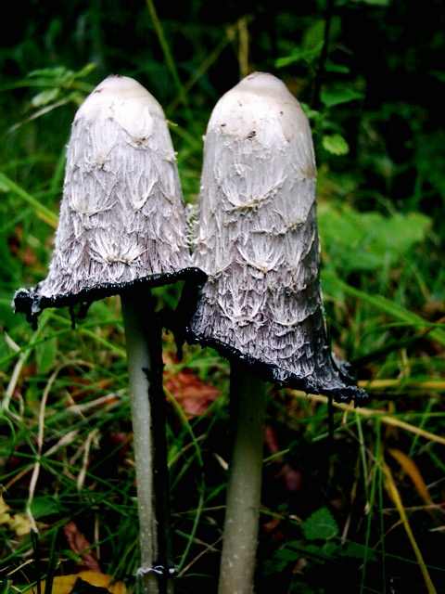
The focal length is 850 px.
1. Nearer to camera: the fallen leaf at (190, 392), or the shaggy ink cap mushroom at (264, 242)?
The shaggy ink cap mushroom.
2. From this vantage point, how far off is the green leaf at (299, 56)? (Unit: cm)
32.2cm.
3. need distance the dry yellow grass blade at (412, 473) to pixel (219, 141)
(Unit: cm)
16.6cm.
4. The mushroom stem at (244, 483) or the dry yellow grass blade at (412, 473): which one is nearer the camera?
The mushroom stem.
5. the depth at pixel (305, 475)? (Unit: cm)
35.0cm.
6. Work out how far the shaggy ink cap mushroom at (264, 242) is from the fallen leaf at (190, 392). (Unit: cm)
13.2cm.
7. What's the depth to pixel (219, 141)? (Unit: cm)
25.8cm.
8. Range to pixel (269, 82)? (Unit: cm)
25.8cm.
